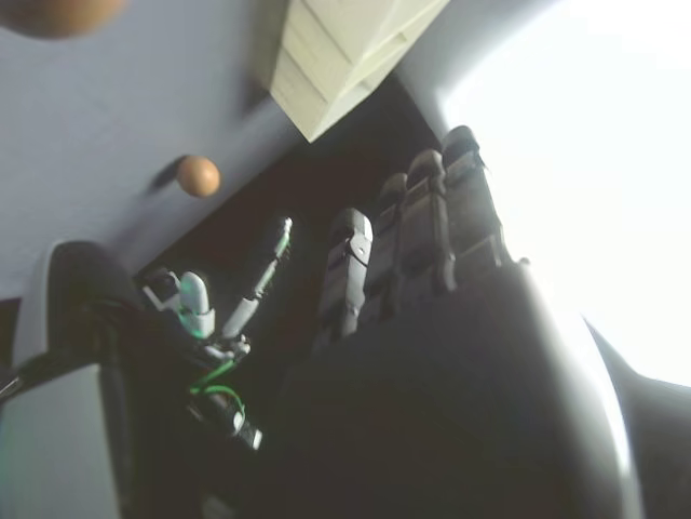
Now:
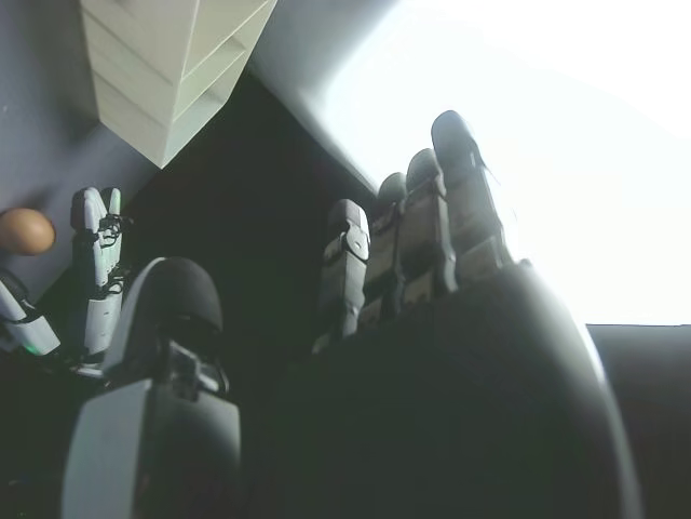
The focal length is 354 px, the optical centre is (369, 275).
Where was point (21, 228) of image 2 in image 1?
[197, 171]
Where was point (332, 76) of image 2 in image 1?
[470, 78]
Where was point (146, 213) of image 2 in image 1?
[272, 185]
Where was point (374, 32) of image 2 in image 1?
[524, 38]
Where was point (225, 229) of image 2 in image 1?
[334, 211]
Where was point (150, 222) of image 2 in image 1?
[274, 193]
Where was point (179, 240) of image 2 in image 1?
[294, 214]
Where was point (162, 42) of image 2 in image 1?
[357, 25]
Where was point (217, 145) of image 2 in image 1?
[344, 133]
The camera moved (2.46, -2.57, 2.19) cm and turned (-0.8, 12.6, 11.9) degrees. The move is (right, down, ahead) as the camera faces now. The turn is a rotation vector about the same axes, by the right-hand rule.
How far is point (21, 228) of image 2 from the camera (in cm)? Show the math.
In image 1: (197, 171)
Lens distortion: too large to triangulate
Depth by eye ≈ 30.0 cm
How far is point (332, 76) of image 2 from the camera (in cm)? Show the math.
In image 1: (470, 78)
Lens distortion: small
Without the rotation = (470, 78) rotated by (0.8, -12.6, -11.9) degrees = (349, 68)
Parallax in x = 349 − 332 = 17 px
Pixels from centre = 349 − 369 = -20 px
Depth = (focal length × move right − pixels from centre × move ahead) ÷ parallax = (354 × 2.46 − (-20) × 2.19) ÷ 17 = (870.84 − (-43.8)) ÷ 17 = 914.64 ÷ 17 = 53.8 cm
